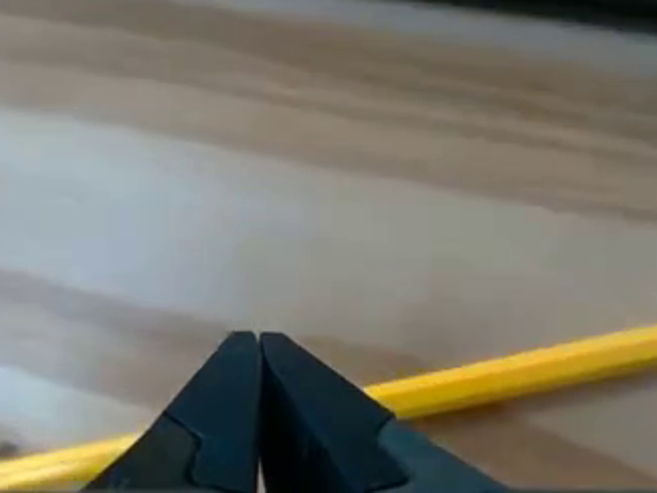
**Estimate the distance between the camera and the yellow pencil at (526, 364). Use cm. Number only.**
13.3

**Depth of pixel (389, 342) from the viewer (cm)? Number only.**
13.4

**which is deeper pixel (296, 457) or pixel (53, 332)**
pixel (53, 332)

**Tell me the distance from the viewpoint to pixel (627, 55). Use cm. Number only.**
14.2

